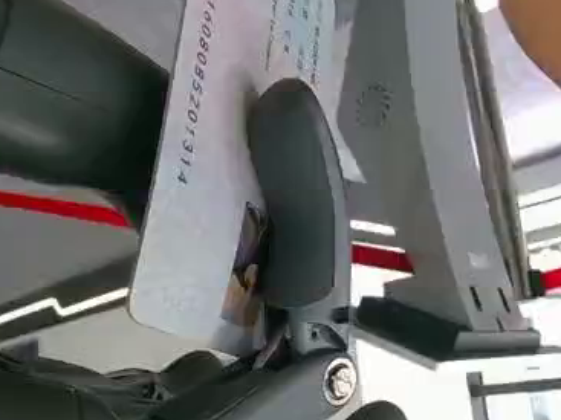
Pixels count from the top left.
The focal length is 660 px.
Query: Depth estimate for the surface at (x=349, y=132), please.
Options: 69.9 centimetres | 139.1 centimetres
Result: 139.1 centimetres
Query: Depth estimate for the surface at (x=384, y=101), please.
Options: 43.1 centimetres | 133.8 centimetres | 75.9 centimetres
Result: 133.8 centimetres
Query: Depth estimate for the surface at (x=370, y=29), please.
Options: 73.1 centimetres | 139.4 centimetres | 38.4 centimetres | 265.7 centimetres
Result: 139.4 centimetres
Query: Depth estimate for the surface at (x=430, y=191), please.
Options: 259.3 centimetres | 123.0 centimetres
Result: 123.0 centimetres
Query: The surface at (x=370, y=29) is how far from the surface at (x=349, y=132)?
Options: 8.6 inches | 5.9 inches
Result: 8.6 inches
